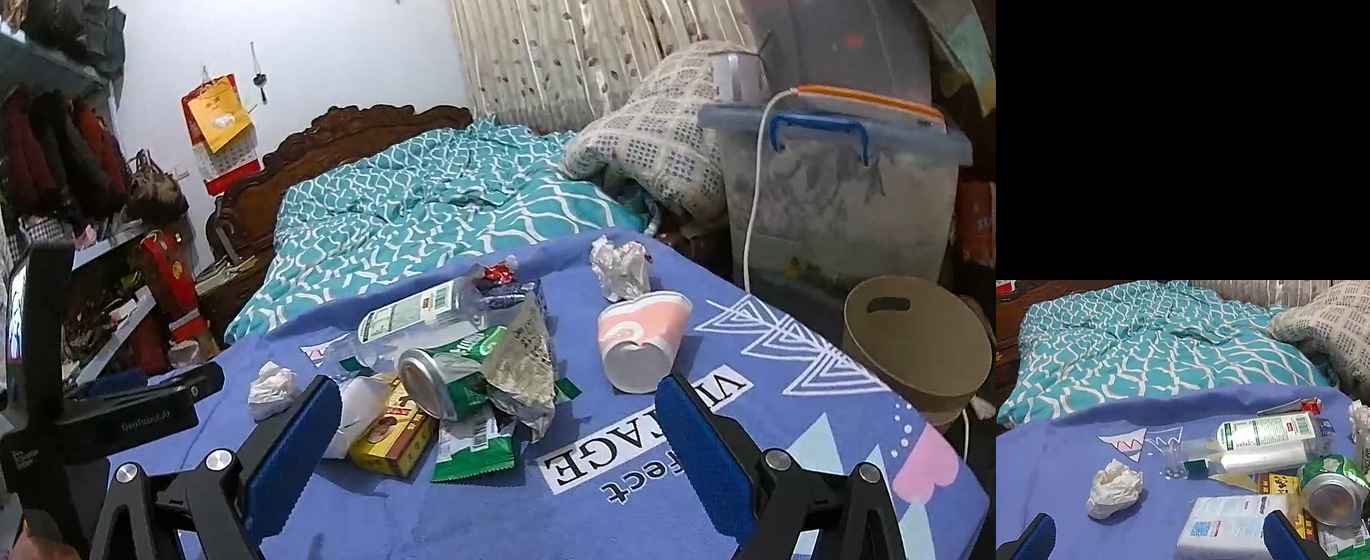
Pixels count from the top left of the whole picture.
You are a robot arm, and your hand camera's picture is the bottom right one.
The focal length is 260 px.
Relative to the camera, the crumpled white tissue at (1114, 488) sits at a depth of 10.8 in.
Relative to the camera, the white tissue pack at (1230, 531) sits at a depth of 7.9 in.
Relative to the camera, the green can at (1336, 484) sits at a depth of 7.6 in.
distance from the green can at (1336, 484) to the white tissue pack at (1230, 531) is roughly 4.2 in
